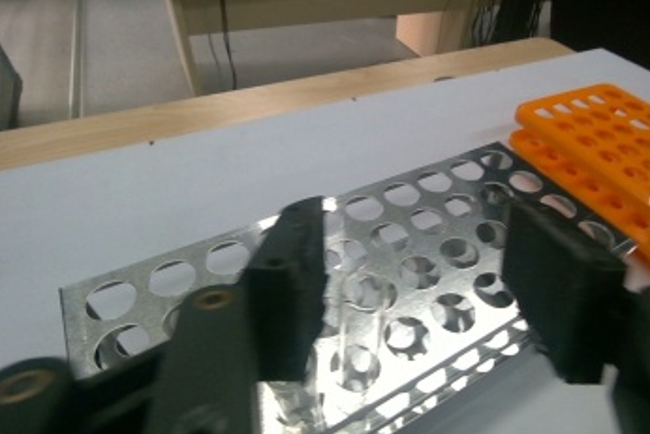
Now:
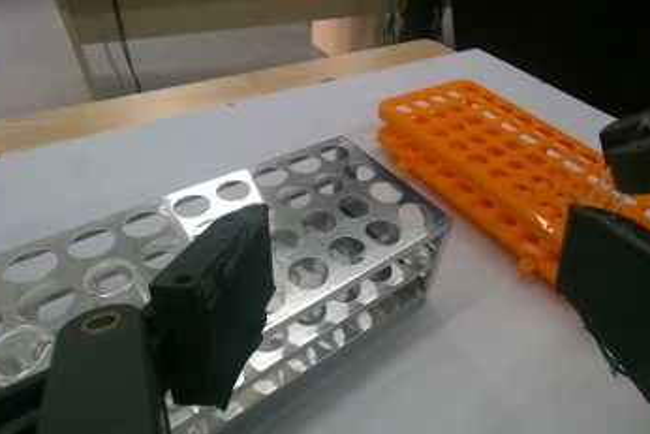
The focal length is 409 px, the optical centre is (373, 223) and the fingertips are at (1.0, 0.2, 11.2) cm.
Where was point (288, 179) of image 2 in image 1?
[453, 185]
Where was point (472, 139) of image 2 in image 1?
[624, 151]
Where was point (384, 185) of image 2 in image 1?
[556, 198]
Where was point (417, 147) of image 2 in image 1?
[556, 155]
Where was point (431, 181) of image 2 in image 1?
[573, 192]
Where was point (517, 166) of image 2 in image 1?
out of view
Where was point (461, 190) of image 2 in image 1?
[608, 205]
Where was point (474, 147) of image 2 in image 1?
[627, 160]
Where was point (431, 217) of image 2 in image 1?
[612, 238]
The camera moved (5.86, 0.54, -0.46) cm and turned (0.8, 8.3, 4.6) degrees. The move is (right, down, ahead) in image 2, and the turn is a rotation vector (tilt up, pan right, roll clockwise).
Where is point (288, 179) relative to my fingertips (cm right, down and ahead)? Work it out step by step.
In image 1: (453, 185)
Lens distortion: small
Without the rotation = (453, 185) rotated by (-0.8, -8.3, -4.6) degrees = (390, 188)
Disparity in x = 390 - 288 = 102 px
Pixels from centre = 390 - 373 = 17 px
Depth = (focal length * move right - pixels from centre * move ahead) / disparity = (409 * 5.86 - 17 * (-0.46)) / 102 = (2396.74 - (-7.82)) / 102 = 2404.56 / 102 = 23.6 cm
Right of the camera = (x - centre x) * depth / focal length = (288 - 373) * 23.6 / 409 = -4.9 cm
Down from the camera = (y - centre y) * depth / focal length = (179 - 223) * 23.6 / 409 = -2.5 cm
From the fingertips = (right, down, depth) - fingertips = (-4.9, -2.5, 23.6) - (1.0, 0.2, 11.2) = (-5.9, -2.7, 12.4) cm
Would closing now pinch that exact spot? no
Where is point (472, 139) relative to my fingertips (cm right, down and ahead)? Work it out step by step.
In image 1: (624, 151)
Lens distortion: small
Without the rotation = (624, 151) rotated by (-0.8, -8.3, -4.6) degrees = (542, 146)
Disparity in x = 542 - 472 = 70 px
Pixels from centre = 542 - 373 = 169 px
Depth = (focal length * move right - pixels from centre * move ahead) / disparity = (409 * 5.86 - 169 * (-0.46)) / 70 = (2396.74 - (-77.74)) / 70 = 2474.48 / 70 = 35.3 cm
Right of the camera = (x - centre x) * depth / focal length = (472 - 373) * 35.3 / 409 = 8.5 cm
Down from the camera = (y - centre y) * depth / focal length = (139 - 223) * 35.3 / 409 = -7.2 cm
From the fingertips = (right, down, depth) - fingertips = (8.5, -7.2, 35.3) - (1.0, 0.2, 11.2) = (7.5, -7.4, 24.1) cm
Would closing now pinch that exact spot? no
